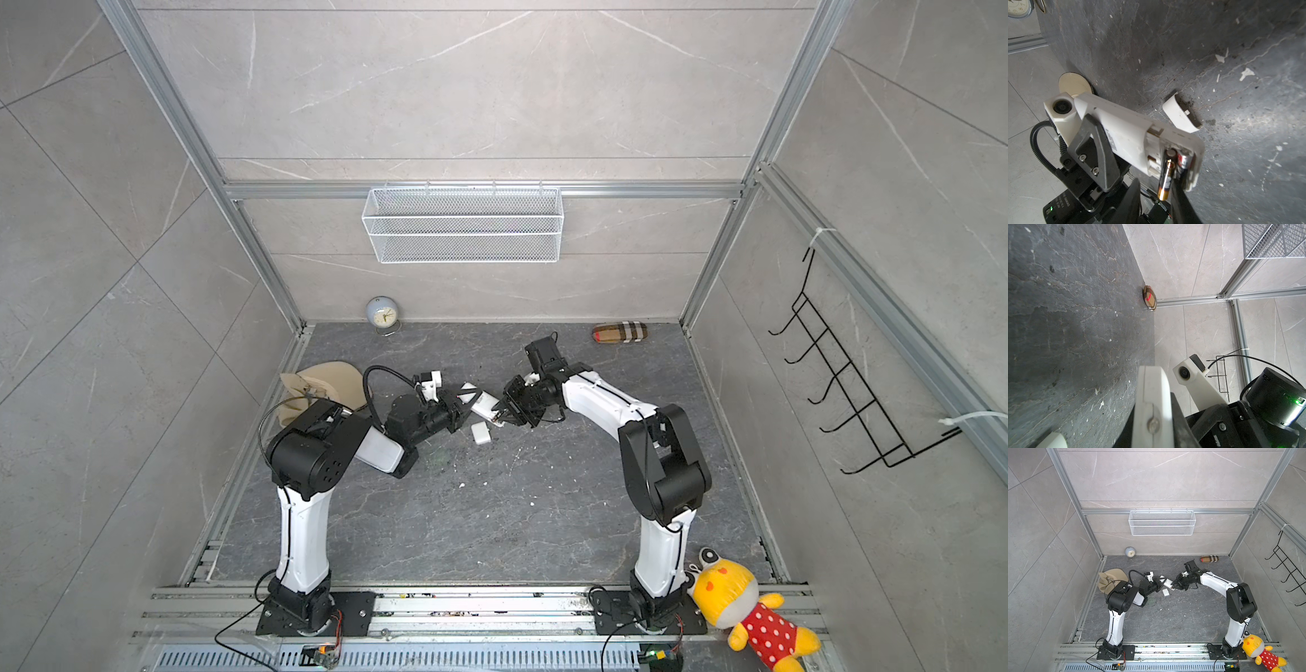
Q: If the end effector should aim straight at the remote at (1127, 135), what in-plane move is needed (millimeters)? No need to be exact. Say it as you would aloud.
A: Nineteen millimetres left; thirty-two millimetres up
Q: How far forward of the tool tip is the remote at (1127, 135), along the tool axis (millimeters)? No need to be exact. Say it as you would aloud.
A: Thirteen millimetres
